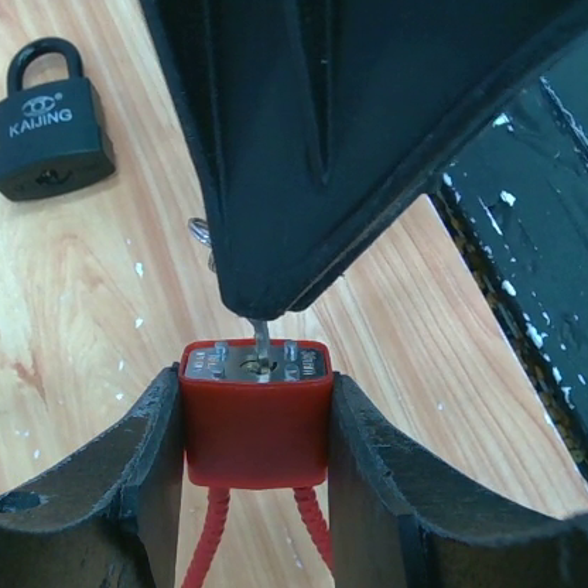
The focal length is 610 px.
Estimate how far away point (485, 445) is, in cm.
24.9
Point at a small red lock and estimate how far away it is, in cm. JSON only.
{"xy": [257, 400], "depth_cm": 12.9}
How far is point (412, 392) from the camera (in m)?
0.259
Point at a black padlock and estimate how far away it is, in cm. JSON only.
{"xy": [54, 149], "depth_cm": 28.4}
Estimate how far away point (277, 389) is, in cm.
12.8
